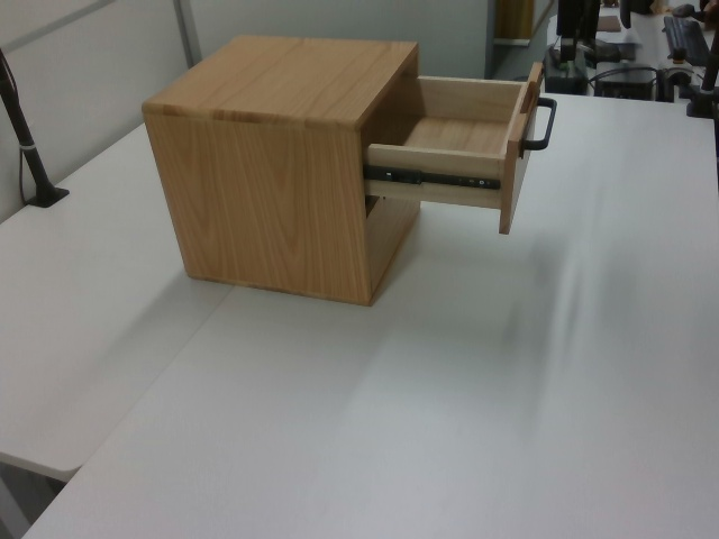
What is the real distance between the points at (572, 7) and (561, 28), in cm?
3.3
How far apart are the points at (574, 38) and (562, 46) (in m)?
0.020
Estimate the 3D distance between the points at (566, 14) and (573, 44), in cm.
5.6
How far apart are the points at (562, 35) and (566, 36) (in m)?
0.007
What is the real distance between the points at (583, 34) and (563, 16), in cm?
13.3
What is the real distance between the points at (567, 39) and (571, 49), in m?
0.016
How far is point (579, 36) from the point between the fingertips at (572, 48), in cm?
4.4
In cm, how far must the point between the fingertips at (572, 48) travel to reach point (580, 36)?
4.4
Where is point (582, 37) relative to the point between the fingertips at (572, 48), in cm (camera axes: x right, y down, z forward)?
2.4, -2.6, 2.6
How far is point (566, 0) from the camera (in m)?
0.958
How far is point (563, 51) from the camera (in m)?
1.013
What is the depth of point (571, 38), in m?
0.997
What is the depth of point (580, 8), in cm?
99.9
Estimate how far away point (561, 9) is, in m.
0.966
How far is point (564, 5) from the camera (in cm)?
96.3
